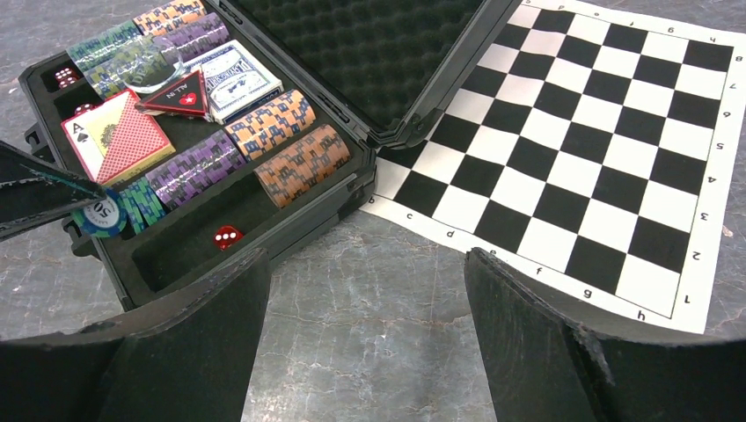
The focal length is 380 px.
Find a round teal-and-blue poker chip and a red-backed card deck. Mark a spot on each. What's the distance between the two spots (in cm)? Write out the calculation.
Round teal-and-blue poker chip: at (99, 219), depth ≈ 26.4 cm
Red-backed card deck: at (120, 142), depth ≈ 31.1 cm
Difference across the image ≈ 6.4 cm
Depth difference = 31.1 − 26.4 = 4.7 cm
Straight-line distance = √(difference across the image² + depth difference²) = √(6.4² + 4.7²) = 7.9 cm
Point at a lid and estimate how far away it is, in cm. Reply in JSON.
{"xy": [384, 53], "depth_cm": 32.0}
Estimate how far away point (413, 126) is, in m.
0.29
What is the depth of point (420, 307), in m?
0.29
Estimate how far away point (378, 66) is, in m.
0.32
